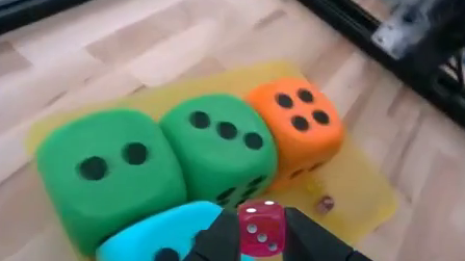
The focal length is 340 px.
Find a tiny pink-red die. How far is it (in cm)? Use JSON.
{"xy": [262, 222], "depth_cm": 9.7}
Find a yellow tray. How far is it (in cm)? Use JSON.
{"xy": [347, 179], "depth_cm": 38.0}
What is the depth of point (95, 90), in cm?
33.1
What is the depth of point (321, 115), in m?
0.296
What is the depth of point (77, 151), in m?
0.205
